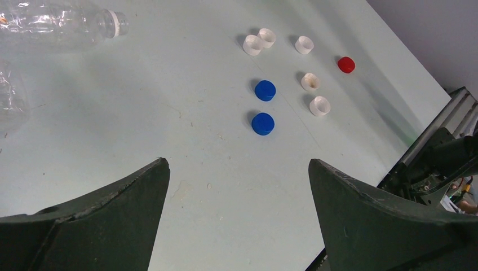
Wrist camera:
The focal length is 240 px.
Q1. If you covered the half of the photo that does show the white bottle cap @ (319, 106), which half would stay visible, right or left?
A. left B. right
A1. A.

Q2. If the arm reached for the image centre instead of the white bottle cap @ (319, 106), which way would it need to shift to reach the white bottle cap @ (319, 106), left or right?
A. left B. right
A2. B.

